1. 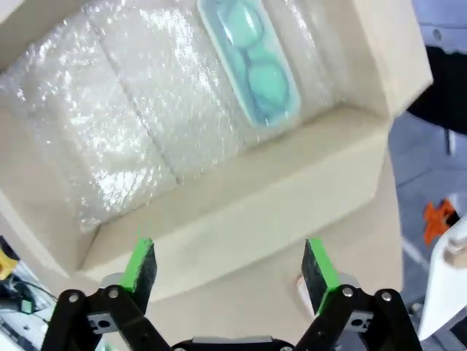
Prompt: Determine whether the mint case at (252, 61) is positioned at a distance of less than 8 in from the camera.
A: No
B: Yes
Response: A

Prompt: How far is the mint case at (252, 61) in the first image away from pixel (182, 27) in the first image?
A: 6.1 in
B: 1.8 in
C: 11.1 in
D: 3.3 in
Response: D

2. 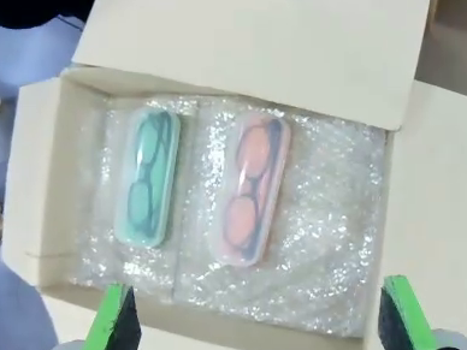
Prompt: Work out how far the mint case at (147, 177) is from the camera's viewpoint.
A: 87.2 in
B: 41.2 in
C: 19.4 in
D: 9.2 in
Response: C

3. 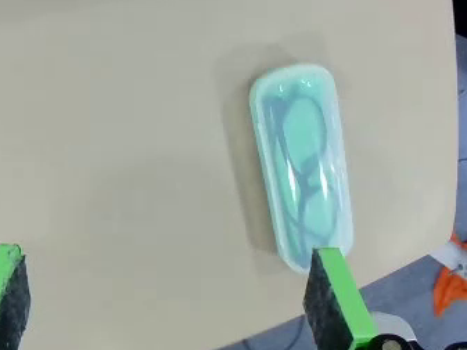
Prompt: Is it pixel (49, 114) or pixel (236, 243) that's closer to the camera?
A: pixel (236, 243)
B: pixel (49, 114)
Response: B

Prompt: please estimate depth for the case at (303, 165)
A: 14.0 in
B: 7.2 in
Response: A

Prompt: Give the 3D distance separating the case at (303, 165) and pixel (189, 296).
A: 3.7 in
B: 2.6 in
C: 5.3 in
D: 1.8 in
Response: C

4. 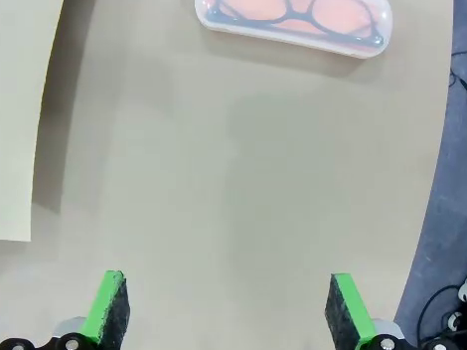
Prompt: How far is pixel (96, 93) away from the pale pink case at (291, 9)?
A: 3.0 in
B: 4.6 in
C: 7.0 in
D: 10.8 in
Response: C

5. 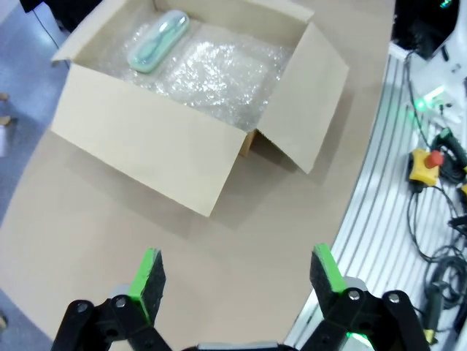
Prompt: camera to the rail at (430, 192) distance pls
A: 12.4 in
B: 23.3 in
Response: B

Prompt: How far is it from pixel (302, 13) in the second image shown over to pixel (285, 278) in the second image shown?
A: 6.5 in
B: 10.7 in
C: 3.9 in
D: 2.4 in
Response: B

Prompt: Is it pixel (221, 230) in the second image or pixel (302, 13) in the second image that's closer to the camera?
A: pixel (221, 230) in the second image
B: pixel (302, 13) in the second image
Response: B

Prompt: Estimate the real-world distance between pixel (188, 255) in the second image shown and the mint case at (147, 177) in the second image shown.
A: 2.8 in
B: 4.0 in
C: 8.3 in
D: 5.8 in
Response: B

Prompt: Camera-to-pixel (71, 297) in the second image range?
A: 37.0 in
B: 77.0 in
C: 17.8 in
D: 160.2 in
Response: C

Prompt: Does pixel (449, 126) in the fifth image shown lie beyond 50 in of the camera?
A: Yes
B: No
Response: B

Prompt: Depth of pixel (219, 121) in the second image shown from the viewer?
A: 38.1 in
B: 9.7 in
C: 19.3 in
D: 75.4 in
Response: C

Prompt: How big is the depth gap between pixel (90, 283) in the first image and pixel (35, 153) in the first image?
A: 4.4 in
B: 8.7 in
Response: A

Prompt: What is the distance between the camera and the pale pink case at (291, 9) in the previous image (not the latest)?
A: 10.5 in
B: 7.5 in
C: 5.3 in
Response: A

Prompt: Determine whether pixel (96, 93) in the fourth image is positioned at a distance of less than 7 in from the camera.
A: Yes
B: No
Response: B

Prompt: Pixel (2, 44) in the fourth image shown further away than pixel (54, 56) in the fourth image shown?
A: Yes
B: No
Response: B

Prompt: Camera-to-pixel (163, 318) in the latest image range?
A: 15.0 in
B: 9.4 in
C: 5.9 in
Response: A

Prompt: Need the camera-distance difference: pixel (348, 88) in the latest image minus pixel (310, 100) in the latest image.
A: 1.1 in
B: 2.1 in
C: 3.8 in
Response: C

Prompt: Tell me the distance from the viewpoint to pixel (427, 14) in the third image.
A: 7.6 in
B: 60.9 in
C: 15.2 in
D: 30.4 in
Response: C

